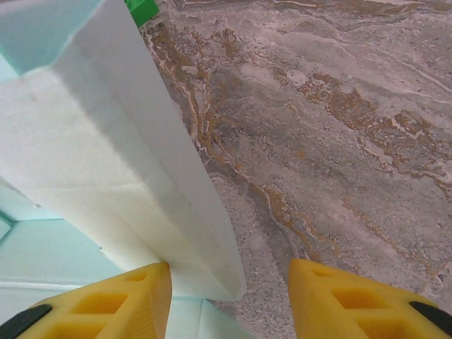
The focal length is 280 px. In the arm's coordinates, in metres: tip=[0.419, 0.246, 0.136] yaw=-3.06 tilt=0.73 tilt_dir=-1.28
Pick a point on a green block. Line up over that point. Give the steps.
Green block: pixel (143, 10)
Where the gripper would land: (259, 258)
Error right in the picture ≈ -0.094 m
Error up in the picture ≈ 0.223 m
Picture right, in the arm's axes = (cos(yaw), sin(yaw)) = (cos(-3.06), sin(-3.06)) = (-0.997, -0.082)
Picture up, in the arm's axes = (-sin(yaw), cos(yaw)) = (0.082, -0.997)
Move = error right × picture right + error up × picture up = -0.094 × (-0.997, -0.082) + 0.223 × (0.082, -0.997) = (0.112, -0.215) m
New position = tip + move = (0.419, 0.246) + (0.112, -0.215) = (0.531, 0.031) m
Length of the move = √(0.112² + (-0.215)²) = 0.242 m
Lined up before the move (within 0.02 m)? 0.242 ≥ 0.02, so no
